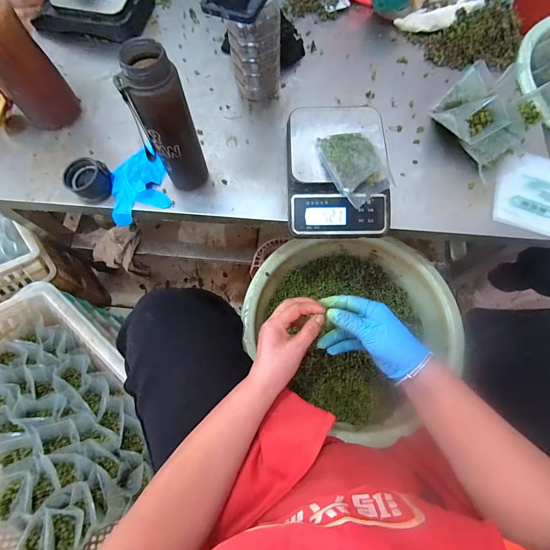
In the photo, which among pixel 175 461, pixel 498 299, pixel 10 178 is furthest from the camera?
pixel 498 299

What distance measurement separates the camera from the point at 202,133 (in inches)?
21.39

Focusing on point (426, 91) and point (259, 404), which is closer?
point (259, 404)

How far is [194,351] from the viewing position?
448 mm

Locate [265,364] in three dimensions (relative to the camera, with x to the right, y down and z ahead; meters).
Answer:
(-0.011, 0.108, 0.368)

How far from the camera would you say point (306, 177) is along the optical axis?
45.4 cm

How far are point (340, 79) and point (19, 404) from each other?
81.9 centimetres

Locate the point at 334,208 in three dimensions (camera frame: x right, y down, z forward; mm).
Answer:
(90, -100, 462)

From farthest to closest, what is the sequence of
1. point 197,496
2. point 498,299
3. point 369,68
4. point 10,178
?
1. point 498,299
2. point 369,68
3. point 10,178
4. point 197,496

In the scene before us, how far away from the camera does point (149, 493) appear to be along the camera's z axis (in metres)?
0.30

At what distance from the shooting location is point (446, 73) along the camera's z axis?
1.900 feet

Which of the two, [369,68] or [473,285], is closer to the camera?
[369,68]

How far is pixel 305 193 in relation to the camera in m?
0.47

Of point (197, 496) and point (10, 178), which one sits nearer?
point (197, 496)

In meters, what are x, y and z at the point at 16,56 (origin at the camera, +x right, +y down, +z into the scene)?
(-0.383, -0.324, 0.454)

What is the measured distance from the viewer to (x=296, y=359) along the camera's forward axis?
0.38 m

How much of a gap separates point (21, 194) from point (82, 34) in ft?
1.26

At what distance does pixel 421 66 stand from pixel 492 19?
13.5 centimetres

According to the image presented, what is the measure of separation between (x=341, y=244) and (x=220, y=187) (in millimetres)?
274

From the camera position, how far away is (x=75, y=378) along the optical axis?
601 millimetres

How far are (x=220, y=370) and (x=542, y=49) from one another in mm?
846

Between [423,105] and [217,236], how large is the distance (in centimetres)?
63.0

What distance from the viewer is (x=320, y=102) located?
566 mm
